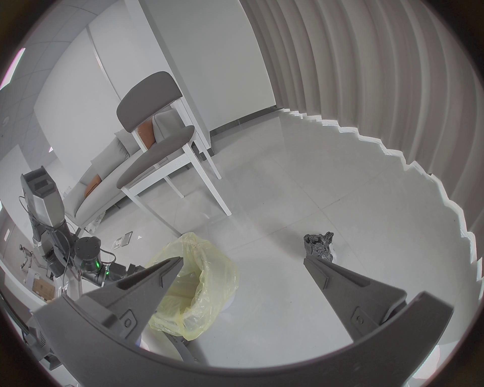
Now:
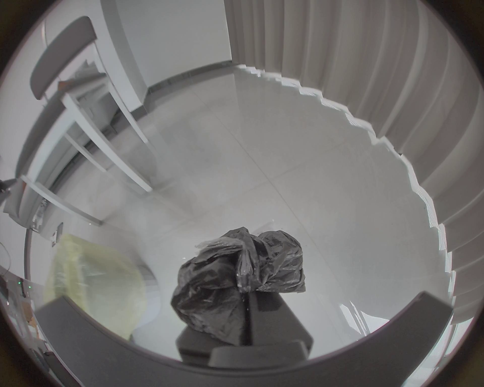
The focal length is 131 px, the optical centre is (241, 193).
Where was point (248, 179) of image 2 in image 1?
[305, 208]
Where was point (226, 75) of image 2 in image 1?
[273, 119]
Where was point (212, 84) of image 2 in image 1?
[264, 129]
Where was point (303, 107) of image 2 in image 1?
[343, 146]
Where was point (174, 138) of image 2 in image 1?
[243, 176]
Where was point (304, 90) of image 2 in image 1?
[342, 128]
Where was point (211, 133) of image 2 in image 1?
[273, 173]
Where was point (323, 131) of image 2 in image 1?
[361, 166]
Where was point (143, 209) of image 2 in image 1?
[222, 227]
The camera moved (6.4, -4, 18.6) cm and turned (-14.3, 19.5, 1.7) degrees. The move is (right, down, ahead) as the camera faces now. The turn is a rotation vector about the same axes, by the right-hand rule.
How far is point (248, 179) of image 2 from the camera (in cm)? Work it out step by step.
Same point in image 1: (305, 208)
Lens distortion: small
Corrected for the turn = (305, 208) rotated by (14.3, -19.5, -1.7) degrees = (256, 174)
Disparity in x = 256 - 248 = 8 px, too small to triangulate
Depth: about 44.7 cm
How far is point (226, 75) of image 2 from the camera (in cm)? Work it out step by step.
Same point in image 1: (273, 119)
Lens distortion: too large to triangulate
Depth: about 114.3 cm
